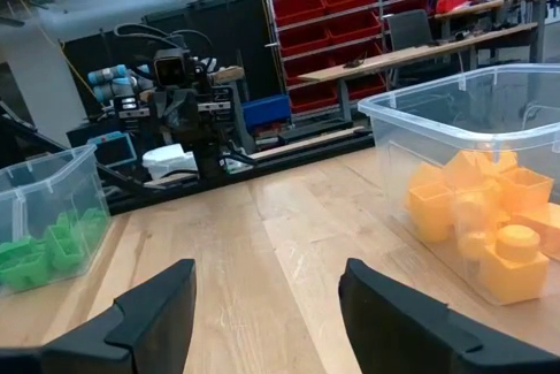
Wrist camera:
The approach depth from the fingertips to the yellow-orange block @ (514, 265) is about 16 centimeters.
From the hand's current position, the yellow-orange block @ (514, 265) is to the right.
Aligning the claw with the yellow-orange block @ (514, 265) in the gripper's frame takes 20 centimeters to the right and 8 centimeters down.
